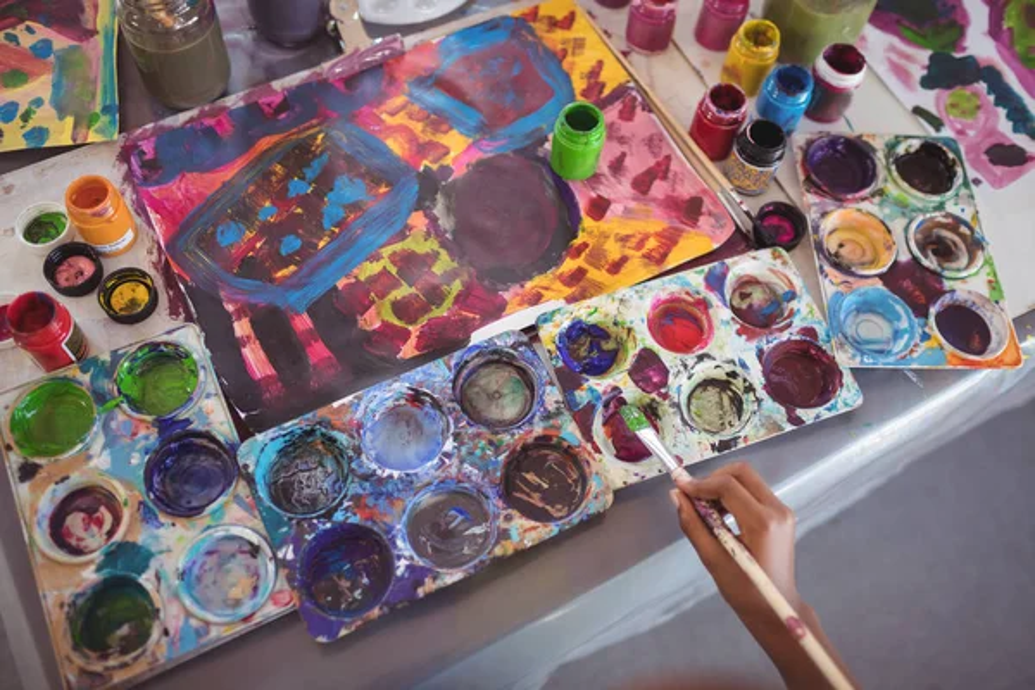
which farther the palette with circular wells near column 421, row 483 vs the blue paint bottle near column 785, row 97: blue paint bottle
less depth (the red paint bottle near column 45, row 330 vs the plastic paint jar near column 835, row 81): red paint bottle
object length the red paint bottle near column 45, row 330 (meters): 0.06
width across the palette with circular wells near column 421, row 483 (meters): 0.14
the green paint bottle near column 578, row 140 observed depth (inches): 30
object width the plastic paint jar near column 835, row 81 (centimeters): 4
